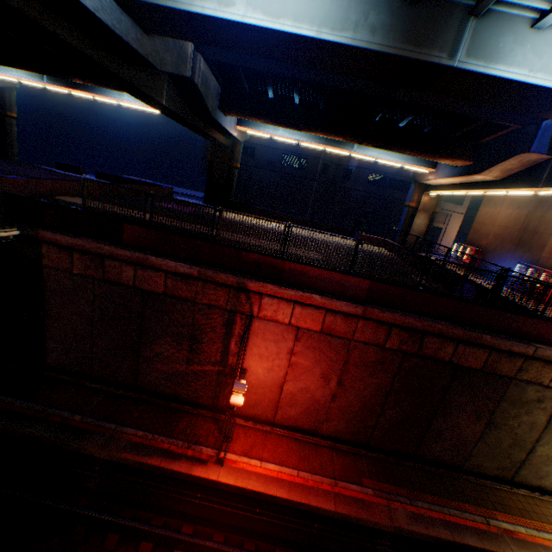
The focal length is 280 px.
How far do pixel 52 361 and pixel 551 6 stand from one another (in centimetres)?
2043

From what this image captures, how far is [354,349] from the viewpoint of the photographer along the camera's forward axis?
10391 millimetres

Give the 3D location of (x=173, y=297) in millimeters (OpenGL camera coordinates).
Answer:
(-3874, -801, -10461)

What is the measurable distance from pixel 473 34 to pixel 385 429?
537 inches

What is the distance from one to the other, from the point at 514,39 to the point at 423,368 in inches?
415

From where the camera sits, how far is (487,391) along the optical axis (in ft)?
34.0

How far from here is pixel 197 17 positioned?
8531 mm

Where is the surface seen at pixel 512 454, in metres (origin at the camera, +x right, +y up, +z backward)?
(9.48, -7.13, -11.05)

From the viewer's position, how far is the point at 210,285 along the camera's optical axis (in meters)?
10.1

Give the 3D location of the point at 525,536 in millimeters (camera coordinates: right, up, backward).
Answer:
(8736, -9098, -9656)

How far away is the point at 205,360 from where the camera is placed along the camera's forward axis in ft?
36.5

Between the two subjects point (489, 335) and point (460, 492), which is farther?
point (460, 492)

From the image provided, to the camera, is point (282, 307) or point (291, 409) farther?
point (291, 409)

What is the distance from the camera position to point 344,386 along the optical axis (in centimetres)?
1089

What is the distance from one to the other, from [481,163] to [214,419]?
69.8 ft

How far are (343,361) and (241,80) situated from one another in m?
17.3

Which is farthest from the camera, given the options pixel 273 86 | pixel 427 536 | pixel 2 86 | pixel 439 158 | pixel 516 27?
pixel 2 86

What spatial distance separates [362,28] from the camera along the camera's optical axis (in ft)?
26.3

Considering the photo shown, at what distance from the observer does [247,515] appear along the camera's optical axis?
9273 mm

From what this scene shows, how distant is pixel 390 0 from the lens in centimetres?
780

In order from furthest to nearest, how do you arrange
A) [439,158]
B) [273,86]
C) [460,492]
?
[439,158], [273,86], [460,492]

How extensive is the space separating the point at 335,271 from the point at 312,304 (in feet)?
4.77

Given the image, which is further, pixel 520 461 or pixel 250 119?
pixel 250 119
